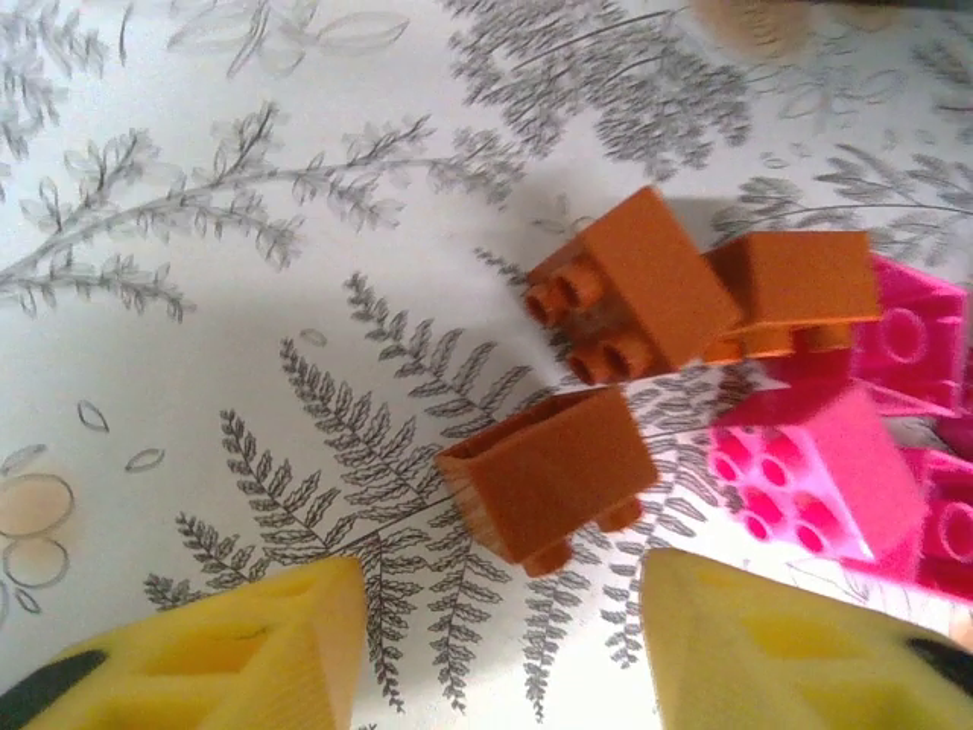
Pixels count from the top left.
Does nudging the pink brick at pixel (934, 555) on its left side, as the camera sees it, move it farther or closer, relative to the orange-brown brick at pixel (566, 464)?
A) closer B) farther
B
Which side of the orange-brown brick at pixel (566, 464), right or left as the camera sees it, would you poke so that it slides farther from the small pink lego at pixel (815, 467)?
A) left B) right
B
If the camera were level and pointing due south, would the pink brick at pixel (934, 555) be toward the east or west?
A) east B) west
B
